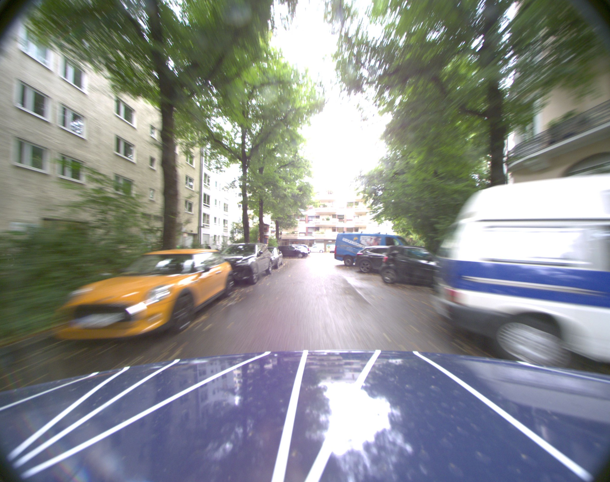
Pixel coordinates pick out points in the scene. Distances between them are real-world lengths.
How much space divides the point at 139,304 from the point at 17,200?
13.4 meters

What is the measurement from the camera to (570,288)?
7.67 feet

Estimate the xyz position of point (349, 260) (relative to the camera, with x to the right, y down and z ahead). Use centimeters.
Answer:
(294, 118, 1454)

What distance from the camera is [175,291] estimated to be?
380 cm

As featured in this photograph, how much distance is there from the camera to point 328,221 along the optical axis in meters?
45.3

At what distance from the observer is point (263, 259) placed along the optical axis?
979 cm

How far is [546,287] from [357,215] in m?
45.1

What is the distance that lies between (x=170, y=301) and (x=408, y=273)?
24.5 ft

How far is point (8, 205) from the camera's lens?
9864mm

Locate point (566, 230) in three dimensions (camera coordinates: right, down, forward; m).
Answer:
(3.02, -0.15, 2.48)

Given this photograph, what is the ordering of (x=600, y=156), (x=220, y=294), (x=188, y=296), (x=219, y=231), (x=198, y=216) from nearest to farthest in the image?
(x=188, y=296), (x=220, y=294), (x=600, y=156), (x=198, y=216), (x=219, y=231)

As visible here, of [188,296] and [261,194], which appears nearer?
[188,296]

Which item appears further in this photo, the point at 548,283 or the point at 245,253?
the point at 245,253

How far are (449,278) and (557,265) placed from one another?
1.04 meters

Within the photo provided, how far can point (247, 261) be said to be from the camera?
798 centimetres

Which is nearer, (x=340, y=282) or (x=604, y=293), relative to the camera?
(x=604, y=293)

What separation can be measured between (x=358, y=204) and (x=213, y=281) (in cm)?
4242

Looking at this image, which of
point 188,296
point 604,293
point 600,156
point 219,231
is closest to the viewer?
point 604,293

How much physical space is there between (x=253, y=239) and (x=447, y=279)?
2860 centimetres

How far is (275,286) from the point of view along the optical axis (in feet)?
27.3

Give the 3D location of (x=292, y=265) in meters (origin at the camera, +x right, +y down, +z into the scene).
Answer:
(-1.08, 1.75, 17.30)

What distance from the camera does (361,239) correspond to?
14.1m

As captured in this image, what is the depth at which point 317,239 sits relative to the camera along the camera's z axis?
47.6m
